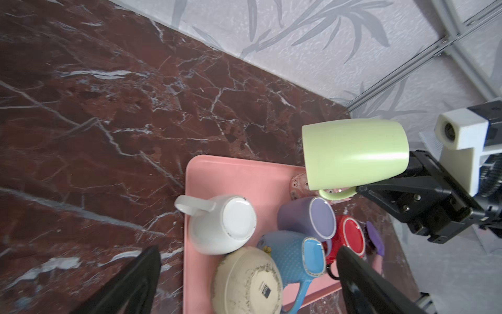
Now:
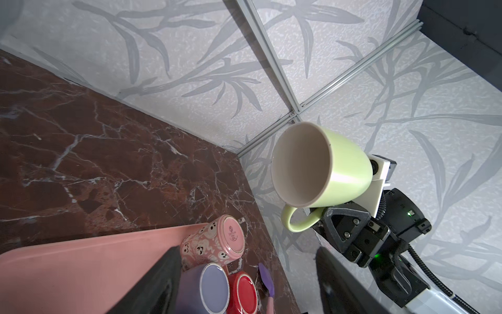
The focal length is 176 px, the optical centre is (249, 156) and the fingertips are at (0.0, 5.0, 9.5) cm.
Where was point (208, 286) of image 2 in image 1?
[317, 213]
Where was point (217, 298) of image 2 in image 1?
[325, 225]
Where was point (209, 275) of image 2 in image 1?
[317, 205]
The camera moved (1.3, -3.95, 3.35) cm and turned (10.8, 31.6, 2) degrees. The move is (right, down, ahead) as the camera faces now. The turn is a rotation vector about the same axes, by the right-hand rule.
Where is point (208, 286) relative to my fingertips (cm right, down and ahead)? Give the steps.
Same point in image 1: (317, 213)
Lens distortion: small, but non-square pixels can throw off triangulation
Depth ≈ 29.2 cm
Right of the camera ≈ -6.8 cm
Down from the camera ≈ 20.3 cm
Offset = (right, down, depth) - fingertips = (-6.8, 20.3, 29.2) - (0.0, 5.0, 9.5) = (-6.8, 15.3, 19.7) cm
Is that point where the fingertips would close? no
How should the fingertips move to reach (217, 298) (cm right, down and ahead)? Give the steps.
Same point in image 1: (325, 225)
Lens distortion: small, but non-square pixels can throw off triangulation
Depth ≈ 29.5 cm
Right of the camera ≈ -5.4 cm
Down from the camera ≈ 22.4 cm
Offset = (right, down, depth) - fingertips = (-5.4, 22.4, 29.5) - (0.0, 5.0, 9.5) = (-5.4, 17.4, 20.0) cm
Is that point where the fingertips would close? no
